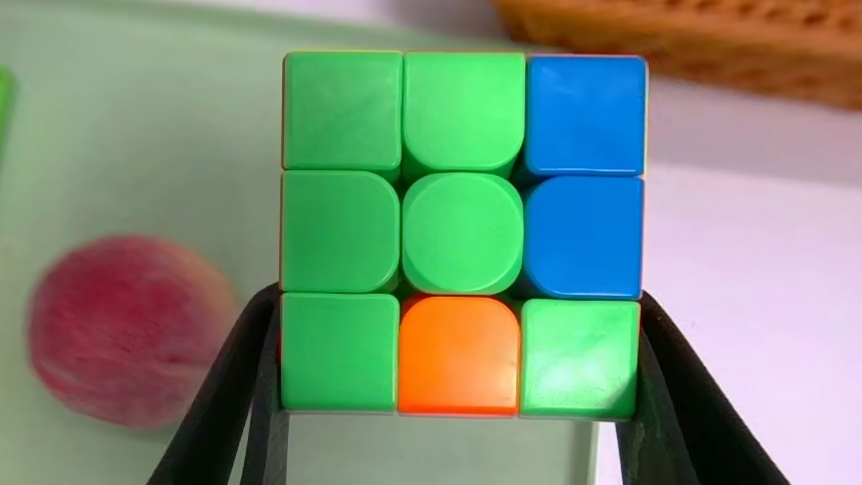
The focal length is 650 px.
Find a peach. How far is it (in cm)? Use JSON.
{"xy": [132, 311], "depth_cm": 20.6}
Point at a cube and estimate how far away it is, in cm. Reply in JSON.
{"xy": [579, 356], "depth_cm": 10.8}
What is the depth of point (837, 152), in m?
0.304
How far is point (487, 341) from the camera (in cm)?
10.9
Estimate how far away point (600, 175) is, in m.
0.108
